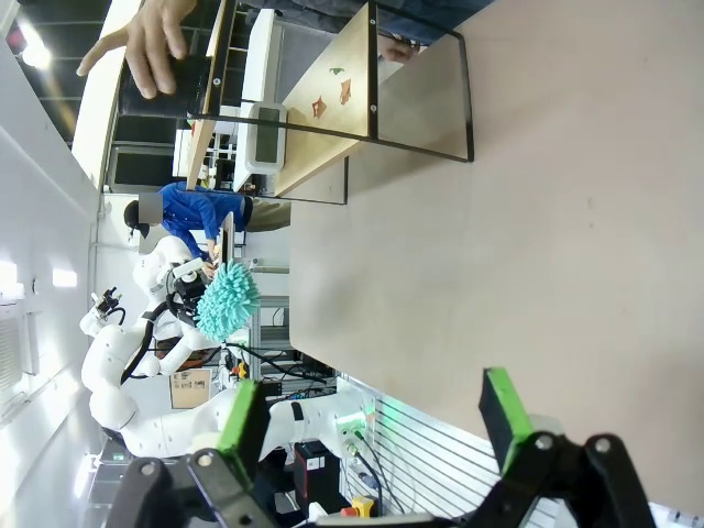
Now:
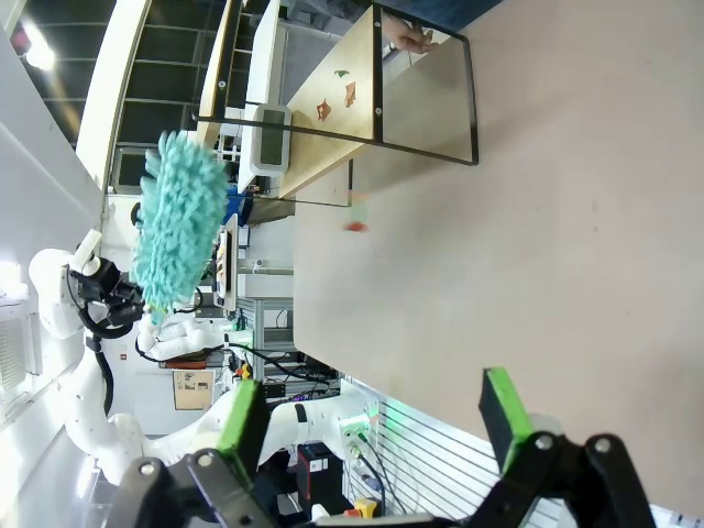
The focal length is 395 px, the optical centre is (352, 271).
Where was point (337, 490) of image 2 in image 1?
[333, 488]
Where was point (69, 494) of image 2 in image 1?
[67, 494]
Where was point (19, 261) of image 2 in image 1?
[15, 261]
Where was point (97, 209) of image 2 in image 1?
[93, 208]
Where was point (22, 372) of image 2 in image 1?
[18, 372]
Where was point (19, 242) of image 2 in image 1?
[16, 242]
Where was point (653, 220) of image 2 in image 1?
[650, 217]
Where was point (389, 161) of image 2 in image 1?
[385, 158]
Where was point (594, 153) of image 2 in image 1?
[590, 150]
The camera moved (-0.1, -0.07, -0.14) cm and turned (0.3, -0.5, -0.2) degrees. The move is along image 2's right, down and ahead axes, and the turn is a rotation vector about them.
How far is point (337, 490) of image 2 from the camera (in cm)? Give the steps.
Same point in image 1: (333, 488)
Lens distortion: too large to triangulate
Estimated depth ≈ 209.4 cm
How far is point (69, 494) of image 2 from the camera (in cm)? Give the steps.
Same point in image 1: (67, 494)
Lens distortion: too large to triangulate
Estimated depth ≈ 288.0 cm
